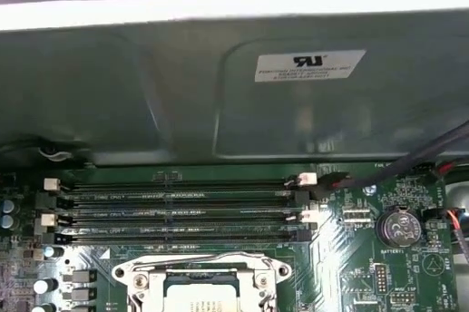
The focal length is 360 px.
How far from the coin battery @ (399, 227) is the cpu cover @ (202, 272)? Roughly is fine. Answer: Around 11 cm.
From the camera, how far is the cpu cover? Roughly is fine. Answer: Around 20 cm.
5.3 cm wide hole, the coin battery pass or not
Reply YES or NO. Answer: YES.
